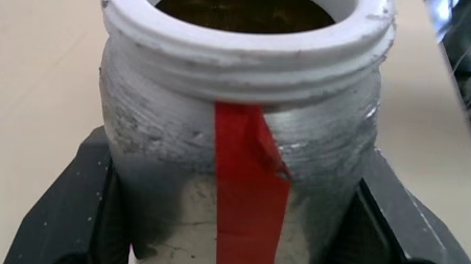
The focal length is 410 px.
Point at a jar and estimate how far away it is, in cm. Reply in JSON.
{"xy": [171, 70], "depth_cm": 5.3}
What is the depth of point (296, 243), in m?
0.065
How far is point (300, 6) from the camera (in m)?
0.069
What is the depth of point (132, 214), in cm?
7.2
